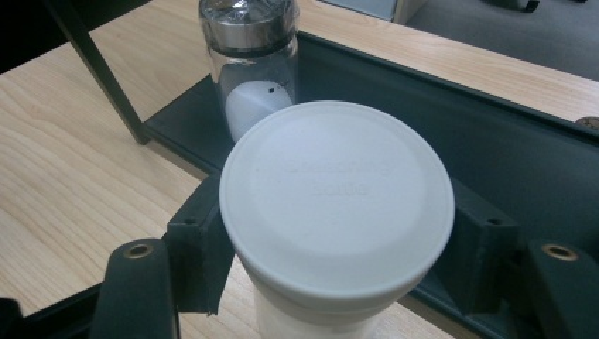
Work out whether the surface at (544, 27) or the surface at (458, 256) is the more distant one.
the surface at (544, 27)
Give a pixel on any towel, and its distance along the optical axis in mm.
not found
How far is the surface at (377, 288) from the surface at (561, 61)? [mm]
1987 millimetres
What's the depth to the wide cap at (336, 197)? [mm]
78 millimetres
